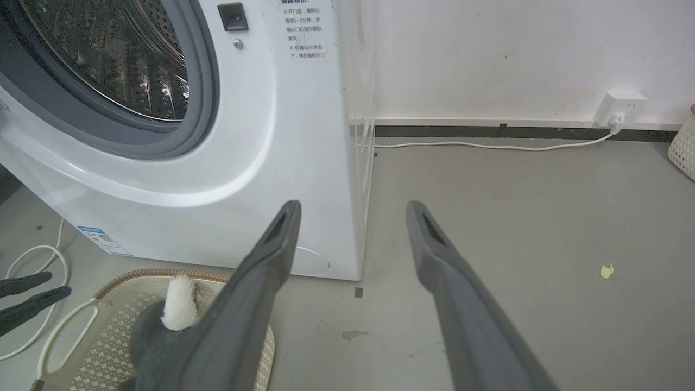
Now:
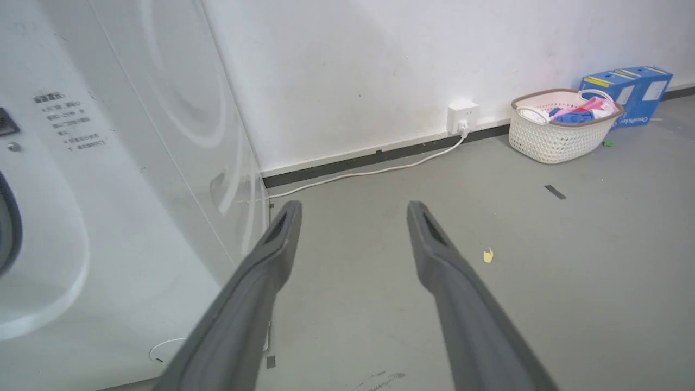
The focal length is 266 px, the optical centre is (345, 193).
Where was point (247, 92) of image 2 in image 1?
[386, 32]
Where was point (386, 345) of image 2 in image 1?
hidden
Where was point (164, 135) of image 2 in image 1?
[352, 60]
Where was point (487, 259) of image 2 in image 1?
[605, 274]
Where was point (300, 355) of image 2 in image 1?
[383, 297]
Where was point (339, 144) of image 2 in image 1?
[462, 108]
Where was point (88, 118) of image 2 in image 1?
[320, 28]
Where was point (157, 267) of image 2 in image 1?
[312, 182]
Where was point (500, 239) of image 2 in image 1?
[625, 258]
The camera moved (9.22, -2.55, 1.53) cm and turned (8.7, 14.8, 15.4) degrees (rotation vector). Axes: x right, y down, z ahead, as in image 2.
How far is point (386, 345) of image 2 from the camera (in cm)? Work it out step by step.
In image 1: hidden, so can't triangulate
Estimated depth ≈ 48.9 cm
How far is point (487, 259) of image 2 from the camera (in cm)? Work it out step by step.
In image 1: (605, 274)
Lens distortion: too large to triangulate
Estimated depth ≈ 60.0 cm
